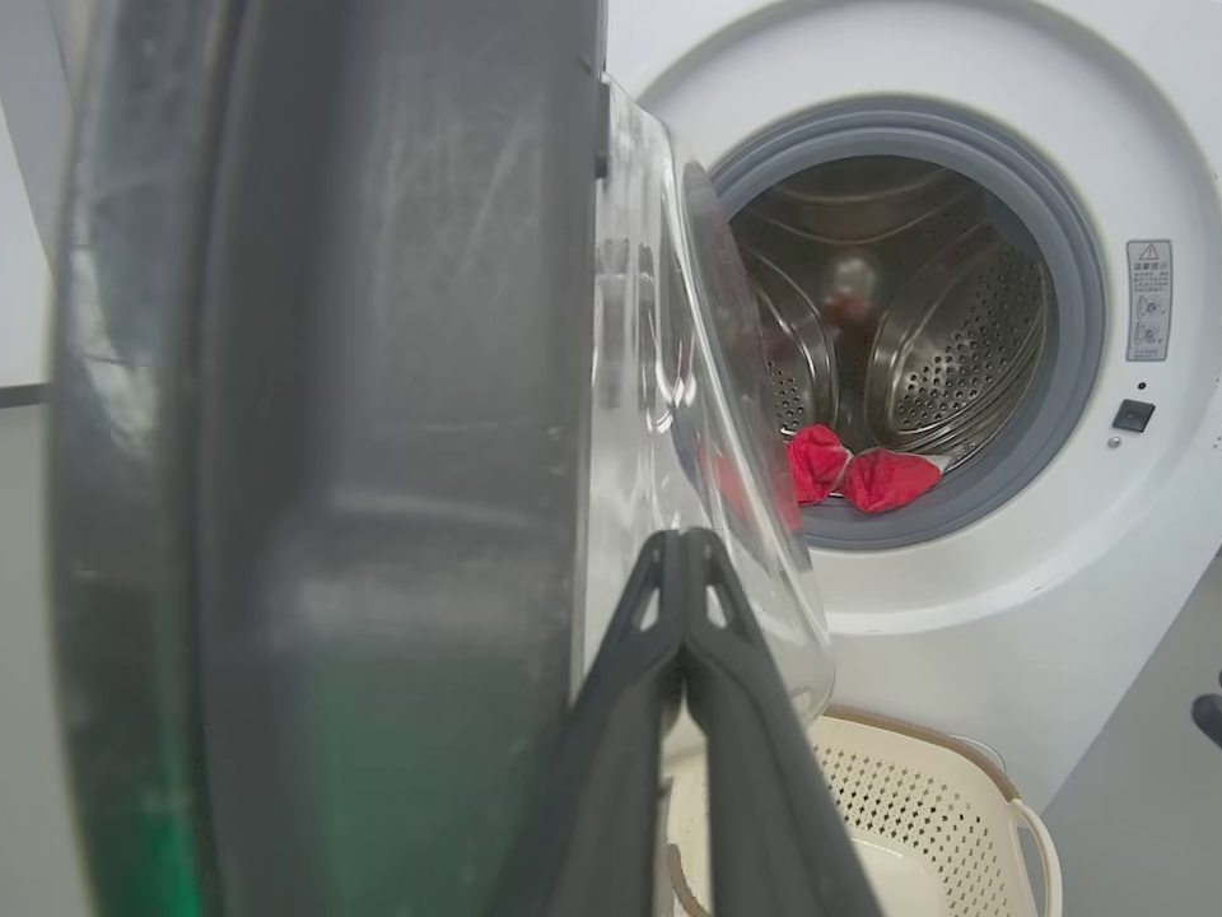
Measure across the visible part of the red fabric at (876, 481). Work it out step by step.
Real span ≈ 7.9 cm
Edge pixels: (843, 481), (937, 481)
Span in pixels = 937 − 843 = 94 px
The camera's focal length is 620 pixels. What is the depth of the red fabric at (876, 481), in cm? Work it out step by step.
Distance from the camera = focal length × real span ÷ span in pixels = 620 × 7.9 ÷ 94 = 52.1 cm
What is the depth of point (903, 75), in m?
0.370
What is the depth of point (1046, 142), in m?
0.369
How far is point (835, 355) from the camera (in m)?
0.810
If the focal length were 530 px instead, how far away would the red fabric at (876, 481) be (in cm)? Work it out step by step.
Distance from the camera = focal length × real span ÷ span in pixels = 530 × 7.9 ÷ 94 = 44.5 cm
